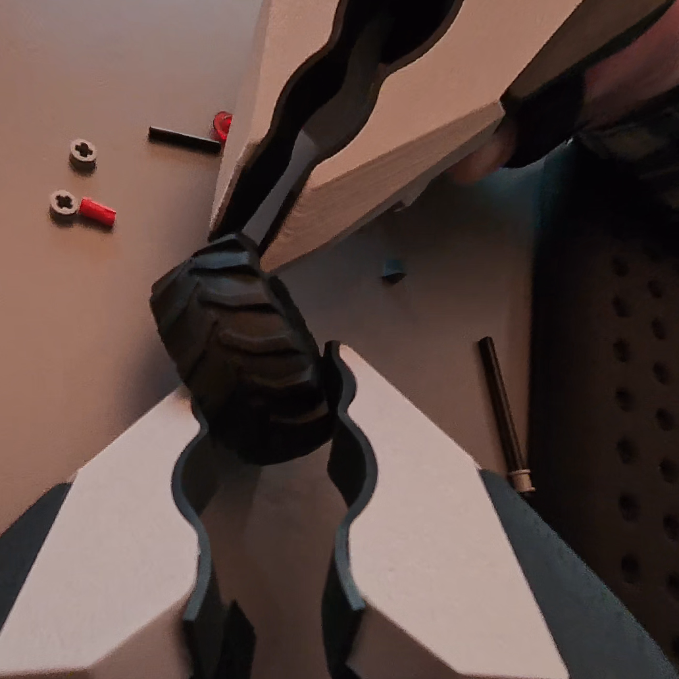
Estimate the distance between the camera and the red pin at pixel <97, 210>. Reply in plain English.
Answer: Around 152 millimeters.
I want to know how far the spot at pixel <228, 339> is from the camera. Reply in plain English.
Answer: Close to 108 millimeters.
Find the distance between the black axle at pixel <502, 408> and the camera. Reply in plain English.
Answer: Close to 205 millimeters.
how far away is the spot at pixel <171, 118> from the camera in this shot
Reply in plain English.
Answer: It's roughly 186 millimeters from the lens.
